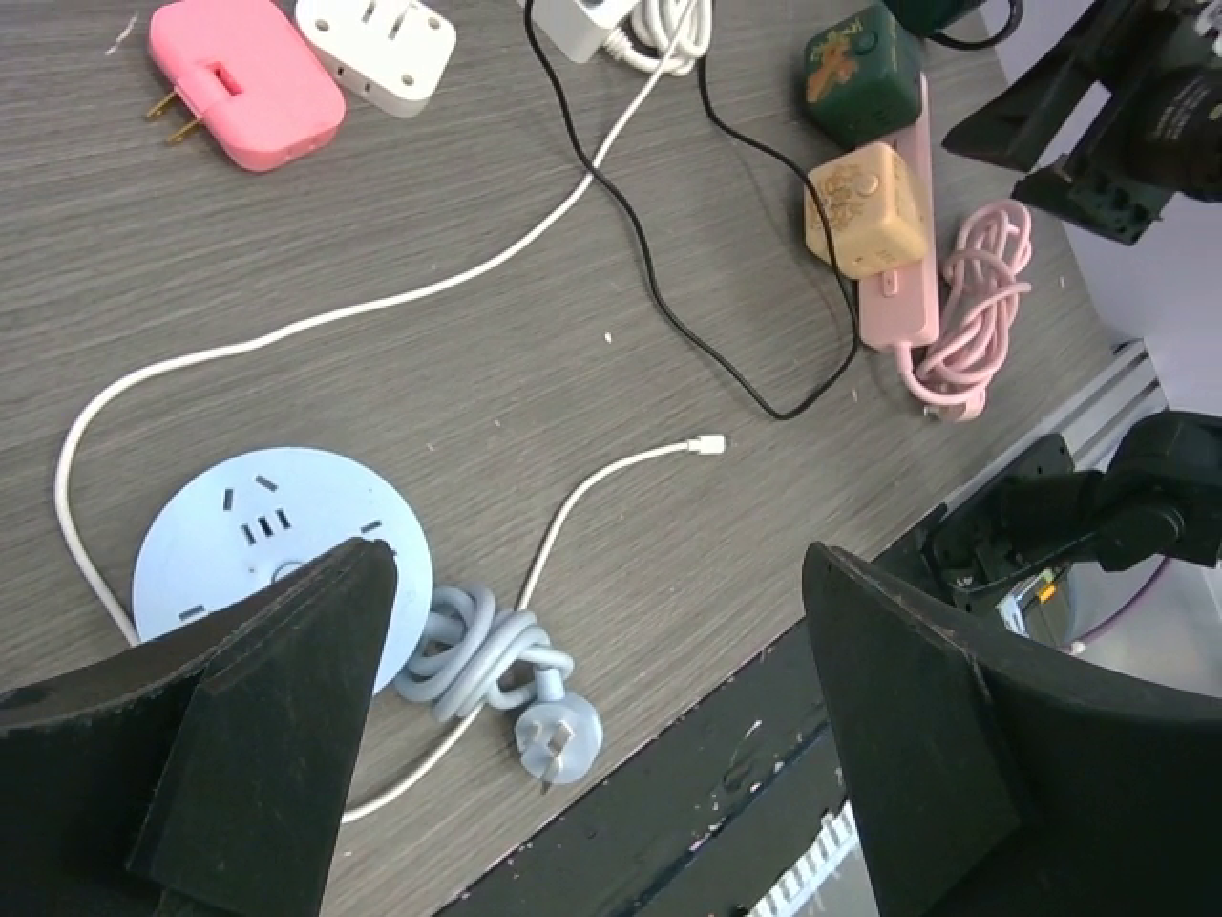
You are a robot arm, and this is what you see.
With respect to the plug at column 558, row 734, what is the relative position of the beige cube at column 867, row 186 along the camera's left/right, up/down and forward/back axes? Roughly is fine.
17 centimetres right, 27 centimetres up, 13 centimetres forward

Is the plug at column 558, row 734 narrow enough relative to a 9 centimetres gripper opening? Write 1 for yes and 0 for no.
1

